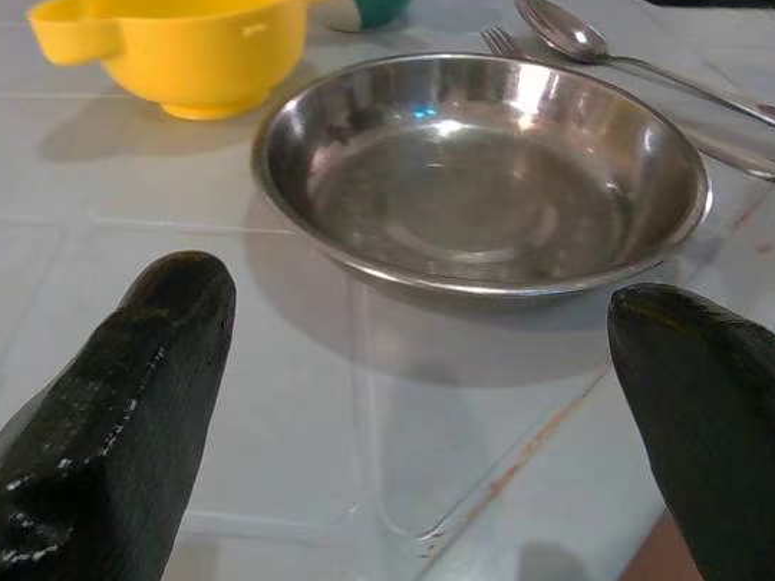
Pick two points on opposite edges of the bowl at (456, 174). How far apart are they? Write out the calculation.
Physical span ≈ 15.3 cm
Endpoints: (252, 160), (707, 193)
Apparent span = √((707 - 252)² + (193 - 160)²) = 456 px
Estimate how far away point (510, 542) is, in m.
0.133
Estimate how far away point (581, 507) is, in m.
0.139
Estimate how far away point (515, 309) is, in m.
0.188
